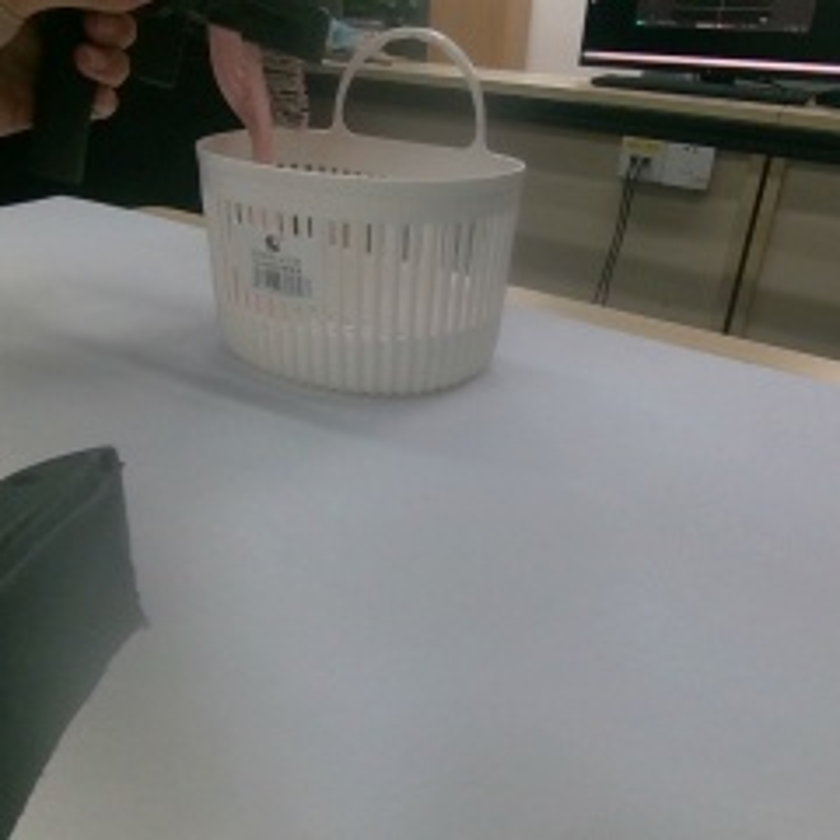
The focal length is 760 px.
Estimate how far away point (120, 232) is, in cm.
59.2
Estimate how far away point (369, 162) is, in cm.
42.7
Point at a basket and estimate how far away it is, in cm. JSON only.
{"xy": [358, 232], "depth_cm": 32.0}
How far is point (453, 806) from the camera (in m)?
0.17
